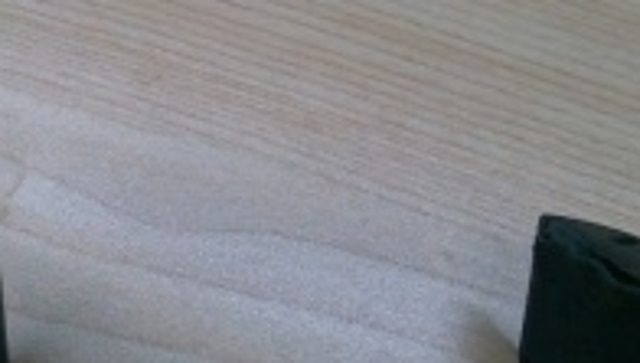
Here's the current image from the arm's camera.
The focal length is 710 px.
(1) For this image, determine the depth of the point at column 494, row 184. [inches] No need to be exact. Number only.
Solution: 5
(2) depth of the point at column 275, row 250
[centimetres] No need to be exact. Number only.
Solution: 11
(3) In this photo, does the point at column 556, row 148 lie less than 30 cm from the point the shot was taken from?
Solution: yes
